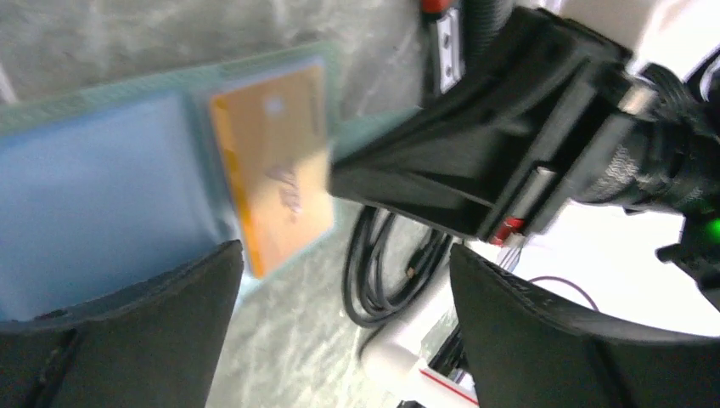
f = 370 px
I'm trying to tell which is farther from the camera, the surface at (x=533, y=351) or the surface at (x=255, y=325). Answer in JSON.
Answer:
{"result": "surface at (x=255, y=325)"}
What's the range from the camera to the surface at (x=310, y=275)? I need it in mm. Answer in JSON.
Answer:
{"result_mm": 214}
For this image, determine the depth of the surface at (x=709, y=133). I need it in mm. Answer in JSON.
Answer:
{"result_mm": 172}
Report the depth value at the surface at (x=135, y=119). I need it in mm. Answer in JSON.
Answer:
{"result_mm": 114}
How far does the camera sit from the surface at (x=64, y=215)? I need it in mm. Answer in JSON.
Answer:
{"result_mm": 105}
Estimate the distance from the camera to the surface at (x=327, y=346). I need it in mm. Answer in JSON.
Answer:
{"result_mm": 254}
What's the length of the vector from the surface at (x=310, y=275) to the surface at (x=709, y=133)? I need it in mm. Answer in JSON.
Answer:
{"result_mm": 213}
